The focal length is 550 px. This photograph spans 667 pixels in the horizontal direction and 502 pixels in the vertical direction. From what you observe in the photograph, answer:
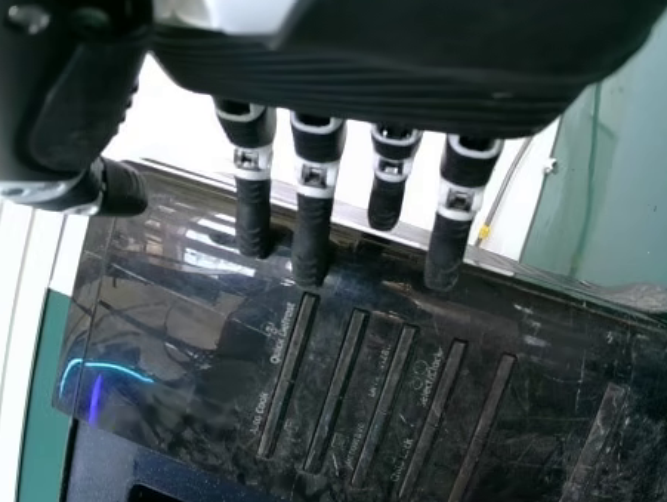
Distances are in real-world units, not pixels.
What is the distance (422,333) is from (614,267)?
208mm

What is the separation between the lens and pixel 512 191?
0.525 meters

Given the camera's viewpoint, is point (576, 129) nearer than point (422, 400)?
No

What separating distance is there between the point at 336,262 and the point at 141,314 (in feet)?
0.230

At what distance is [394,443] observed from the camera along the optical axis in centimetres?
17.7

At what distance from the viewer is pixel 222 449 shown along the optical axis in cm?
18.4

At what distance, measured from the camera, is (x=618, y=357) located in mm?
170

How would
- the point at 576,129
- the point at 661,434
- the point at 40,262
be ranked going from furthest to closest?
the point at 40,262
the point at 576,129
the point at 661,434

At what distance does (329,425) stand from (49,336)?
0.570 m

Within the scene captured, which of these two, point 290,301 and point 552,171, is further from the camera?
point 552,171

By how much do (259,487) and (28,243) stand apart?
1.857 feet

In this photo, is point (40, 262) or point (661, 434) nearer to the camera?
point (661, 434)

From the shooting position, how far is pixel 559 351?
172 millimetres

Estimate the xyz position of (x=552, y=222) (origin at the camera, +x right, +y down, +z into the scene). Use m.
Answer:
(0.194, -0.025, 0.467)

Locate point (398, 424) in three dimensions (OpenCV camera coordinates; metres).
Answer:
(0.021, 0.057, 0.176)

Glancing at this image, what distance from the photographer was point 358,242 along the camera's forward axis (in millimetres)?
180

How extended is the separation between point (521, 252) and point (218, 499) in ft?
1.291

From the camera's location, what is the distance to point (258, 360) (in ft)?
0.594

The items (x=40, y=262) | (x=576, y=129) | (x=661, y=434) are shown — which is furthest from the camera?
(x=40, y=262)

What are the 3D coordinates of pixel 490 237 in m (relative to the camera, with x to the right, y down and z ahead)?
(0.154, -0.013, 0.530)

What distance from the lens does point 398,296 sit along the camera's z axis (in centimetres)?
17.6

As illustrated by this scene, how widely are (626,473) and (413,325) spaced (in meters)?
0.095

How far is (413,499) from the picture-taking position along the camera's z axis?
17.7 centimetres
